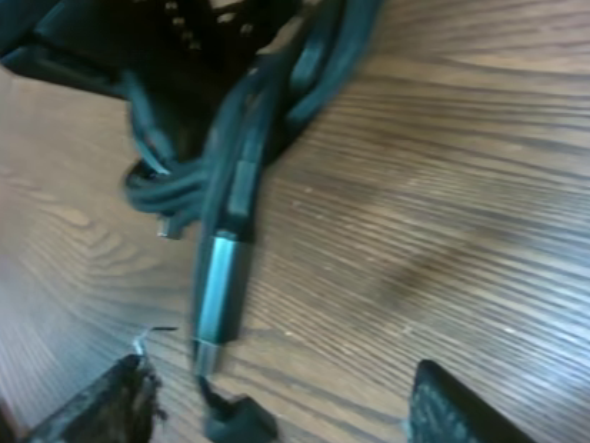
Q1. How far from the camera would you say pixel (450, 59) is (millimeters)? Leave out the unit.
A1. 230

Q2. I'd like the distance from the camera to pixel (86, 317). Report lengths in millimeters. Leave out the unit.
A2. 386

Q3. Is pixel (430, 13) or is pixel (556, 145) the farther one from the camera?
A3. pixel (430, 13)

